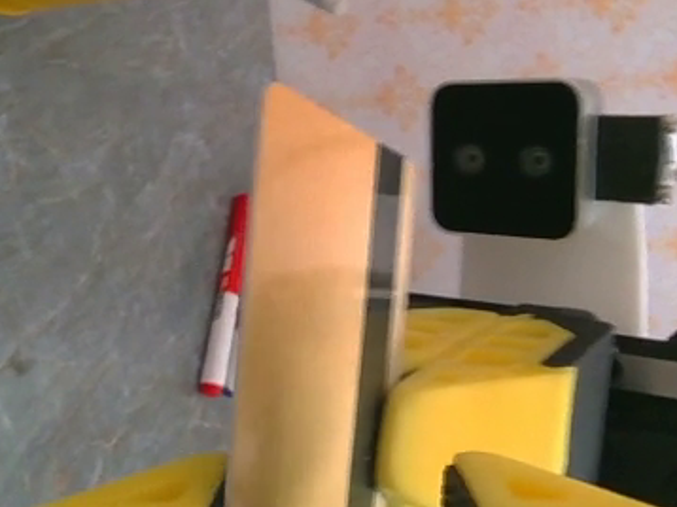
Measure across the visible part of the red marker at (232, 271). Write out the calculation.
Real size ≈ 14.5 cm
Endpoints: (210, 396), (247, 195)
Size in pixels = √((247 - 210)² + (396 - 195)²) = 204 px
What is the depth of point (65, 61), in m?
0.36
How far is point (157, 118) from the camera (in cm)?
44.0
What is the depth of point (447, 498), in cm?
9.0
